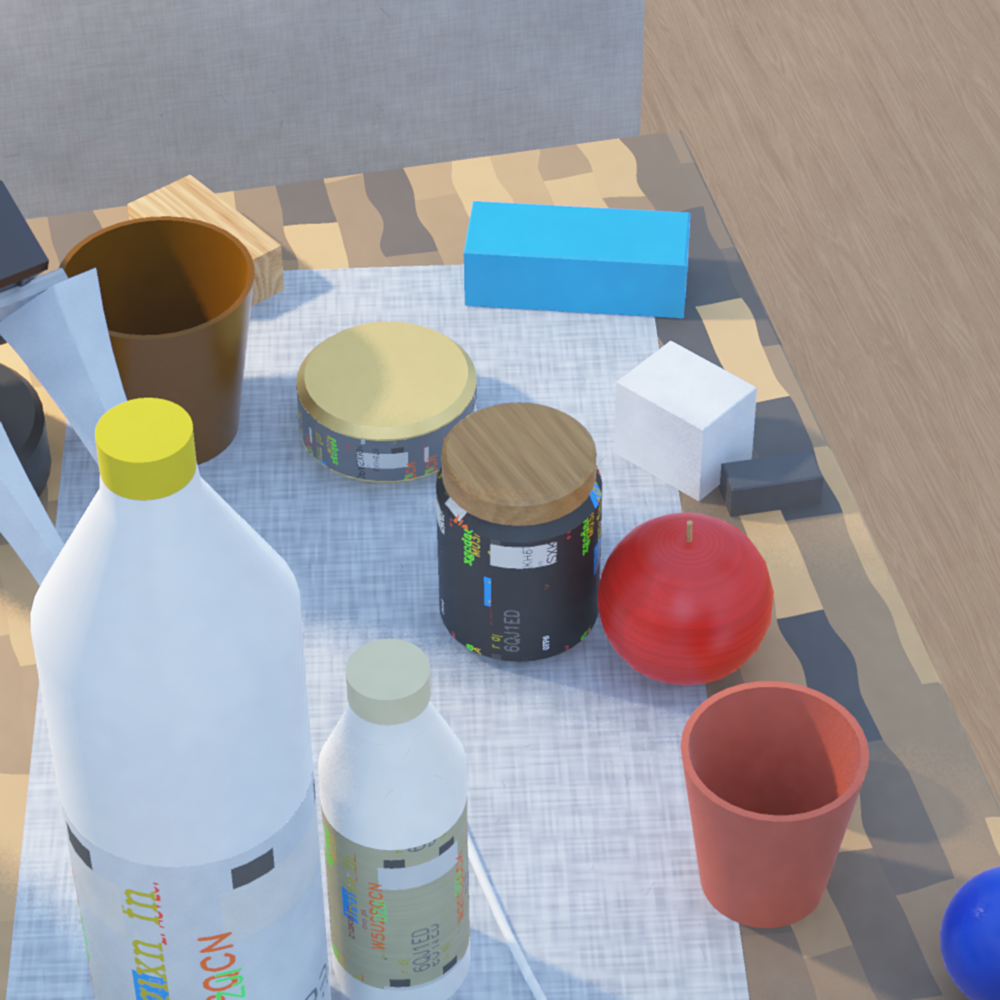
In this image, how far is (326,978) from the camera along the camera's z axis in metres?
1.02

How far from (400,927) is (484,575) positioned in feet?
0.62

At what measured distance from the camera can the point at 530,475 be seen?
1.15 metres

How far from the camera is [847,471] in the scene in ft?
8.74

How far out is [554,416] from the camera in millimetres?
1174

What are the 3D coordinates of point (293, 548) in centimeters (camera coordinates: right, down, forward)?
(-9.4, 2.2, 125.6)

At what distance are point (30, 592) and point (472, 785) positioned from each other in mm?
231

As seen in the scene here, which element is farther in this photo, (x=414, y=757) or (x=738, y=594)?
(x=738, y=594)

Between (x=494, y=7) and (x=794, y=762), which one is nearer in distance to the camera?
(x=794, y=762)

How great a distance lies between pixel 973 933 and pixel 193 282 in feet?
1.63

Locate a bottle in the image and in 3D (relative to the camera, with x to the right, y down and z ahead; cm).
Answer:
[395,833], at (-3.8, 12.0, 99.2)

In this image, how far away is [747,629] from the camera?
1156mm

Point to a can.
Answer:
(383, 400)

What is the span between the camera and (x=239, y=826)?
3.002 feet

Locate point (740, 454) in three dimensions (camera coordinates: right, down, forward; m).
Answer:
(0.113, -0.021, 1.288)

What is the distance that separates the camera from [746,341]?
1.36 m

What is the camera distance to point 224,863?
92.3 cm

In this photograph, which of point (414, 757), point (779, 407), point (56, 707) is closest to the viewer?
point (56, 707)

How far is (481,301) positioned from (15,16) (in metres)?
0.32
